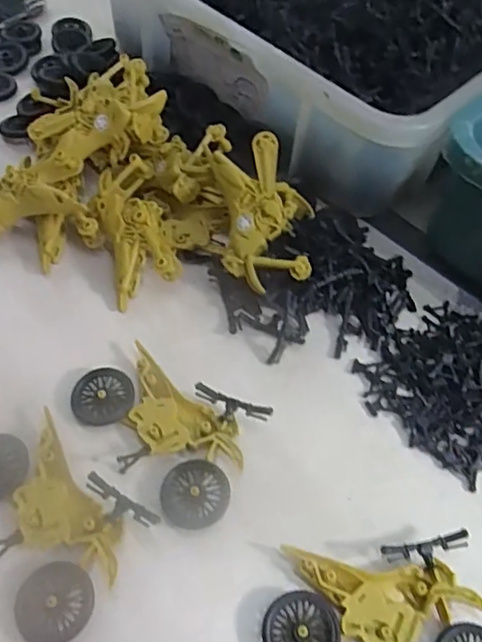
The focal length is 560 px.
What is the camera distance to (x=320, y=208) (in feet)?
1.492

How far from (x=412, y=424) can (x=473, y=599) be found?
0.342 feet

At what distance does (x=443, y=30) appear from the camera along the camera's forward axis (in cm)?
49.7

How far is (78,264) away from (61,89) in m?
0.169

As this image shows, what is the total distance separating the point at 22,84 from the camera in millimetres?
517

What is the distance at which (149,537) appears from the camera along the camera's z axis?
0.943 ft

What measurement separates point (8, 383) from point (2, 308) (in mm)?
62

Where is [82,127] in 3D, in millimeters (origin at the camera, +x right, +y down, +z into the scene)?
(-113, -134, 407)

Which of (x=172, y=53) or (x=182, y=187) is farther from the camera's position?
(x=172, y=53)

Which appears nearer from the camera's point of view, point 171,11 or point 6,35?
point 171,11

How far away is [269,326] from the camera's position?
15.14 inches

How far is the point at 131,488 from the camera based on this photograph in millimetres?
312

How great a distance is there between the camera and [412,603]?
27.8 cm

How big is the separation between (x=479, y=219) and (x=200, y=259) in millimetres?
200

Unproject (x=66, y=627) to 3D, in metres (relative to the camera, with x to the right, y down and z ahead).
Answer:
(-0.086, 0.150, 0.260)

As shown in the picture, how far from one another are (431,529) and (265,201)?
223 millimetres

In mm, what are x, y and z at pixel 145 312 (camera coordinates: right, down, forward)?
(-67, -4, 389)

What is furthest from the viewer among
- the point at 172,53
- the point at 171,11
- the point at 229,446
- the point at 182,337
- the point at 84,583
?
the point at 172,53

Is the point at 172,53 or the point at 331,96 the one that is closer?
the point at 331,96

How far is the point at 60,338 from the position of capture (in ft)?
1.193

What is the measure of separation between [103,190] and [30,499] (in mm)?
216

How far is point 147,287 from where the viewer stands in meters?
0.400

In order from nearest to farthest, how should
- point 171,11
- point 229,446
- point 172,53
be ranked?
point 229,446 → point 171,11 → point 172,53
